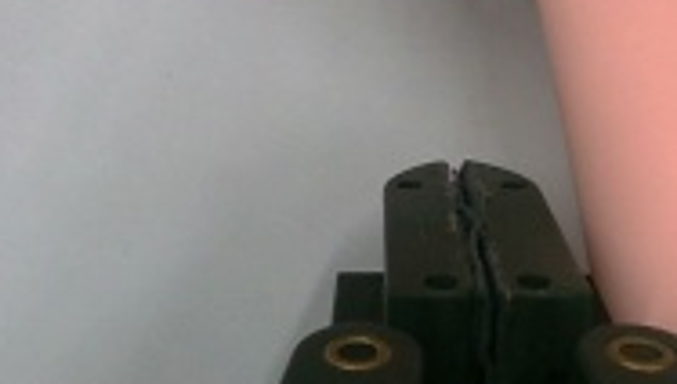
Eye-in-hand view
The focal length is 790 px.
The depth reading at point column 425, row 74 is 12.2 cm.
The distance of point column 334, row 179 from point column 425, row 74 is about 2.2 cm.
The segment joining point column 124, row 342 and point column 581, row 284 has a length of 7.0 cm.
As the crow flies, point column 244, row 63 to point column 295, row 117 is 1.3 cm.
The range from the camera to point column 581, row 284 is 7.5 cm.
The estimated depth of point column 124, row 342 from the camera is 11.6 cm.
